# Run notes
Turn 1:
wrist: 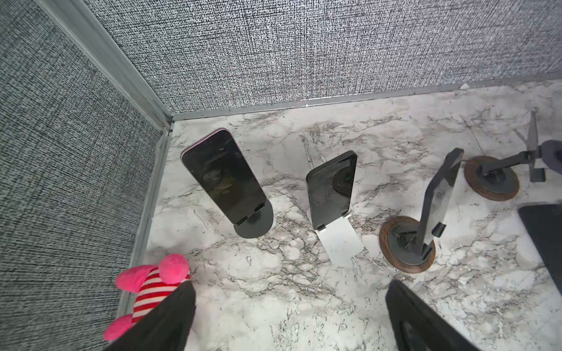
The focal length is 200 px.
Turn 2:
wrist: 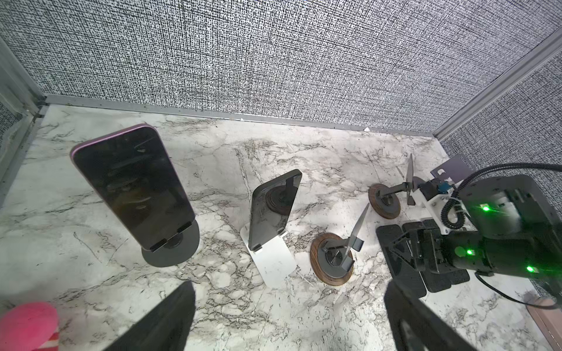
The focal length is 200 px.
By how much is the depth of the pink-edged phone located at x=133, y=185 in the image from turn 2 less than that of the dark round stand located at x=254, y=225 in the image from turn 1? 17.9 centimetres
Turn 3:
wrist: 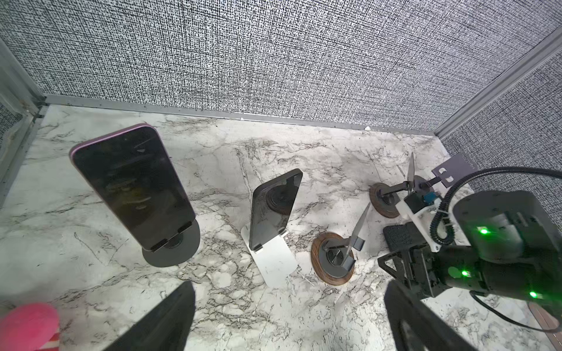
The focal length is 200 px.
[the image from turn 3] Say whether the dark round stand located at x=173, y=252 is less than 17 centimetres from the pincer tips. no
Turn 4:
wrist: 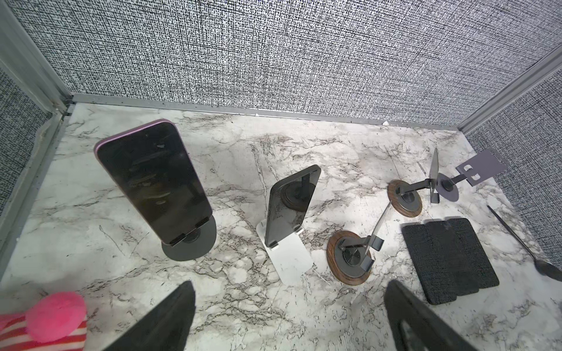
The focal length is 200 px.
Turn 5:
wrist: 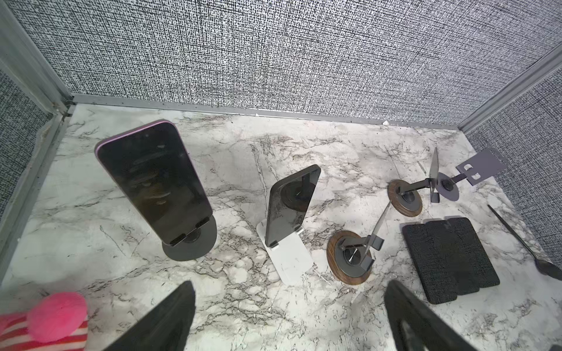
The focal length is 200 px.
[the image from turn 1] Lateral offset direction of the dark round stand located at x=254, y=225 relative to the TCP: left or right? left
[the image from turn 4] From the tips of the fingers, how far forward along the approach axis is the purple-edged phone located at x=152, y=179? 13.0 centimetres
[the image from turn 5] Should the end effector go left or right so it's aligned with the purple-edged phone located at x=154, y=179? left
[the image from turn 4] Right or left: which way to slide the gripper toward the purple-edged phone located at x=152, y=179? left
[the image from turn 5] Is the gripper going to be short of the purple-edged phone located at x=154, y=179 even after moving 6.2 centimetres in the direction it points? yes
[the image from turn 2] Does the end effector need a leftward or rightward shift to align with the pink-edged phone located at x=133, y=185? left
